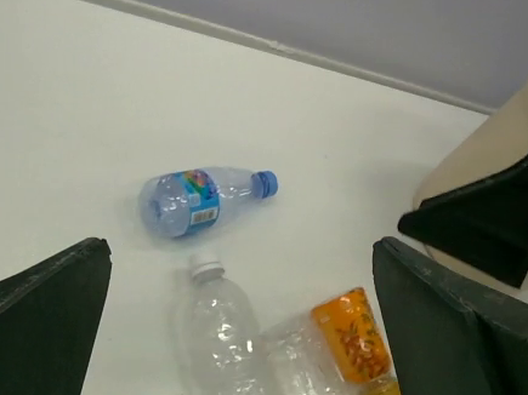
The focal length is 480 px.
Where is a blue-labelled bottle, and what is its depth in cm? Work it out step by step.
Pixel: (203, 199)
Endpoints: (204, 167), (213, 225)
Apparent size = √((213 - 204)² + (225 - 167)²) = 59 px
Real size ≈ 6.0 cm
Depth = focal length × real size / apparent size = 480 × 6.0 / 59 = 48.8 cm
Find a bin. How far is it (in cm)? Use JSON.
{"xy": [500, 156], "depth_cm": 54.7}
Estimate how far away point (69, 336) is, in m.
0.118
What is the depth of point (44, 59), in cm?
56.0
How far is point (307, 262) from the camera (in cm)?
56.3
